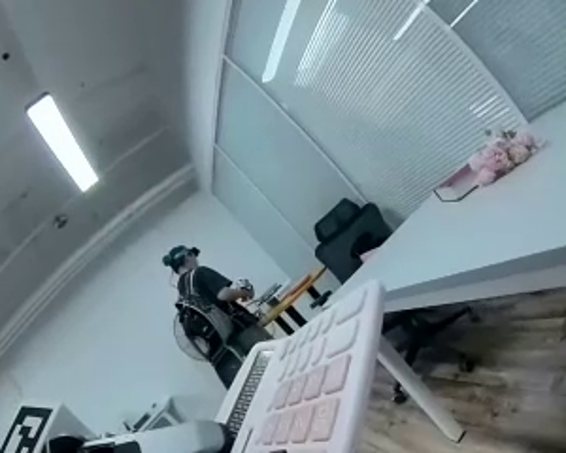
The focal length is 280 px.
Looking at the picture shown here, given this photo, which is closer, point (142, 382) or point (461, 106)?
point (461, 106)

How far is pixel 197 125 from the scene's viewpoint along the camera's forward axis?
3250 millimetres

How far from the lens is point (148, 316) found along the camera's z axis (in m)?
3.625

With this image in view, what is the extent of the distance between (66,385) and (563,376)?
5011 mm

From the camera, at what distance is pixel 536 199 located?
14.81 inches

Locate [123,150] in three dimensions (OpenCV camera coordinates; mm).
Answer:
(-2130, -1108, 3799)

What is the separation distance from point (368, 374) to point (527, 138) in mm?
769

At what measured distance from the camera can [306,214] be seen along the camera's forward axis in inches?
107.42

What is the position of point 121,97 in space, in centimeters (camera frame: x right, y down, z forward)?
(-185.9, -157.9, 323.0)

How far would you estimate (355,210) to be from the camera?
76.35 inches

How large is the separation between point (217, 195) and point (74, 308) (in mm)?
2590

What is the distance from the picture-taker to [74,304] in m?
3.550

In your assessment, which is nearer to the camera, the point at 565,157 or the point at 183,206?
the point at 565,157

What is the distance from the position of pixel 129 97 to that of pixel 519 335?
4240 millimetres

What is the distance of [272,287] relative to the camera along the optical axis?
2.530 m

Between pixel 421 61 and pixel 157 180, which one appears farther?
pixel 157 180

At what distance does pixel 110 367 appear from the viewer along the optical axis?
10.763ft

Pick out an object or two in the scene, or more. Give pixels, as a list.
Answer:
- calculator (317,367)
